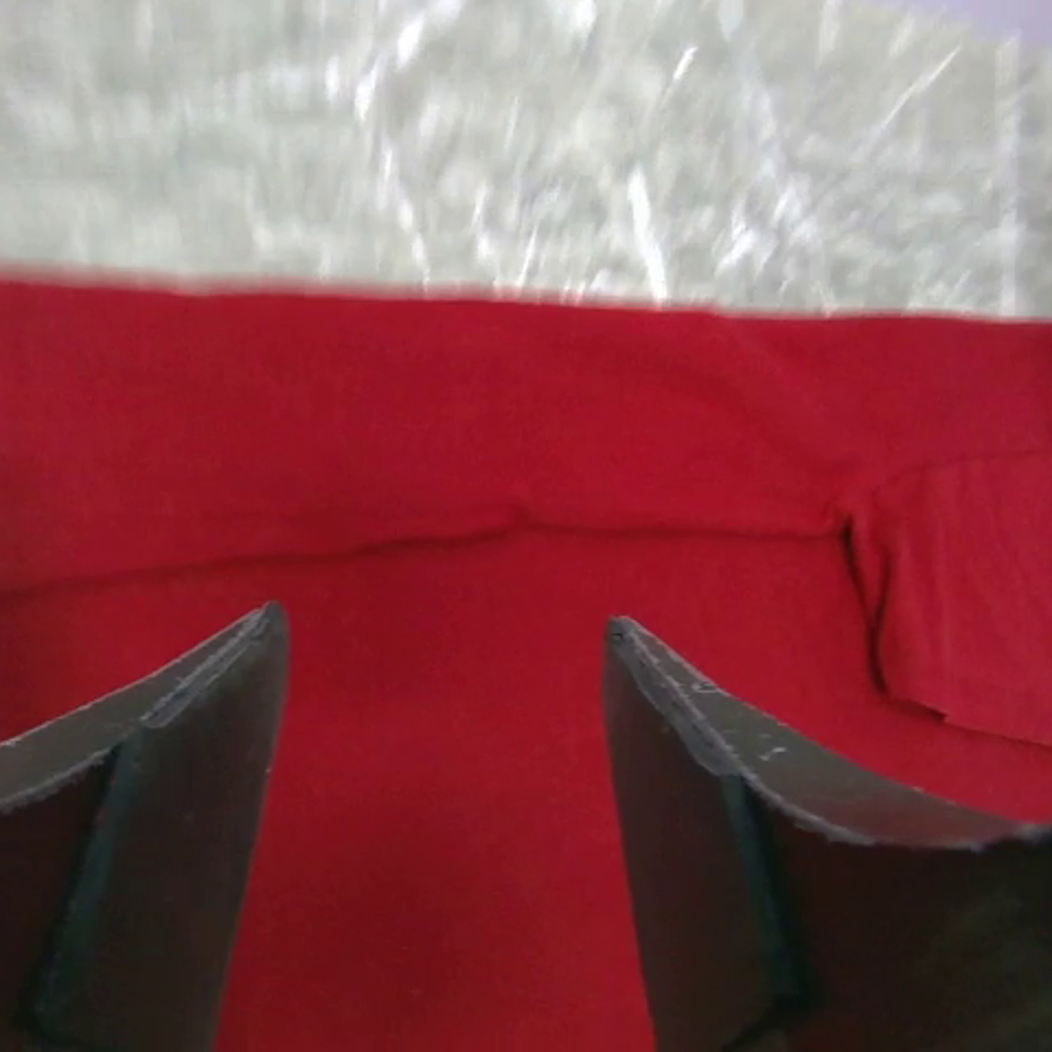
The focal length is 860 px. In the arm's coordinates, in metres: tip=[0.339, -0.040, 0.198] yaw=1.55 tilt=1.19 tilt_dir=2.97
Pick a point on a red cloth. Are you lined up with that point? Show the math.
Red cloth: at (871, 516)
Spot straight below the gripper: (285, 708)
Error right in the image ~ 0.280 m
Error up in the image ~ 0.106 m
Image right, in the arm's axes = (cos(yaw), sin(yaw)) = (cos(1.55), sin(1.55)) = (0.021, 1.000)
Image up, in the arm's axes = (-sin(yaw), cos(yaw)) = (-1.000, 0.021)
Move = error right * image right + error up * image up = 0.280 * (0.021, 1.000) + 0.106 * (-1.000, 0.021) = (-0.100, 0.282) m
Target = tip + move = (0.339, -0.040) + (-0.100, 0.282) = (0.239, 0.242) m
Distance to move = sqrt((-0.100)**2 + 0.282**2) = 0.299 m
Lined up (within 0.02 m)? 0.299 >= 0.02, so no
